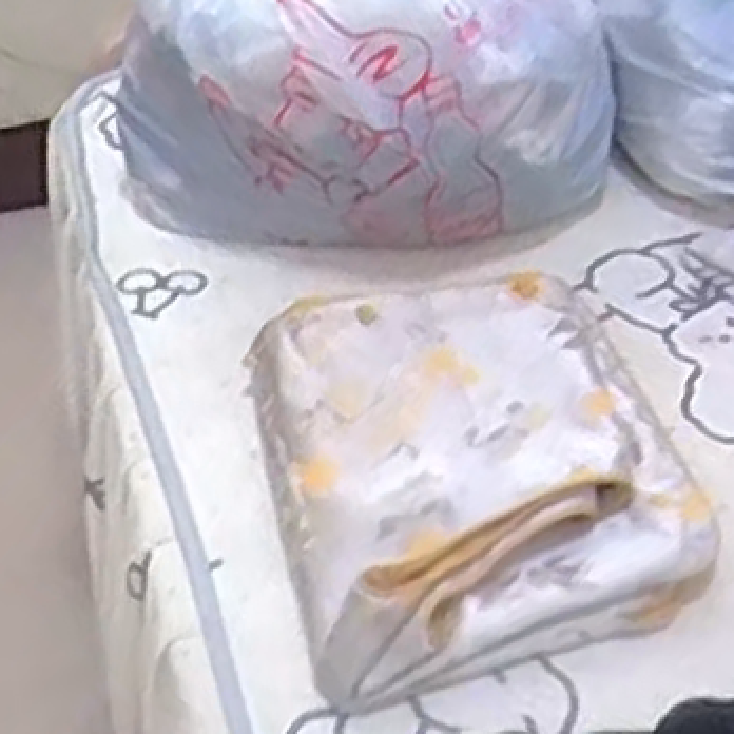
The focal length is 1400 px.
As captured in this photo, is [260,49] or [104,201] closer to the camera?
[260,49]

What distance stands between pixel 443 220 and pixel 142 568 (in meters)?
0.33

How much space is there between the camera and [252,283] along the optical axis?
1013 millimetres

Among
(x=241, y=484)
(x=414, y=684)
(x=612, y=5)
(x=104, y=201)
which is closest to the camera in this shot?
(x=414, y=684)

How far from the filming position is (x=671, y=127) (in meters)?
1.01

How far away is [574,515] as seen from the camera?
0.78 meters

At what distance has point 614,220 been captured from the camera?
3.372 ft

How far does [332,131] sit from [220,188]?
0.13 meters

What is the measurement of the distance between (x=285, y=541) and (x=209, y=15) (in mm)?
344

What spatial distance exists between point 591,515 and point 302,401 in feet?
0.62

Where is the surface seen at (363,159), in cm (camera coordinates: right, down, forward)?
(-0.2, -13.8, 93.3)

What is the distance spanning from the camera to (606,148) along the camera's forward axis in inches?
40.02

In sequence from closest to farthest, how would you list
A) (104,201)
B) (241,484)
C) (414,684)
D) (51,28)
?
1. (414,684)
2. (241,484)
3. (104,201)
4. (51,28)

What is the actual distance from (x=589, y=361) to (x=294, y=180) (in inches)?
9.62

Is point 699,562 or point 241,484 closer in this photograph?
point 699,562

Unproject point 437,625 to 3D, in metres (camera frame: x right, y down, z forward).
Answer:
(0.038, 0.137, 0.745)

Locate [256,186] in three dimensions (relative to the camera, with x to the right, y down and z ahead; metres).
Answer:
(-0.077, -0.126, 0.990)

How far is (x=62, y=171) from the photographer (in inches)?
46.32

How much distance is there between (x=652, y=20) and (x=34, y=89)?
105.4cm

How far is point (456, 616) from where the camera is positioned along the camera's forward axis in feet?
2.52

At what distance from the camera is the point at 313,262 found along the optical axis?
3.386 ft

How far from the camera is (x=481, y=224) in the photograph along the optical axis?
1005mm

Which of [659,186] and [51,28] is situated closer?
[659,186]
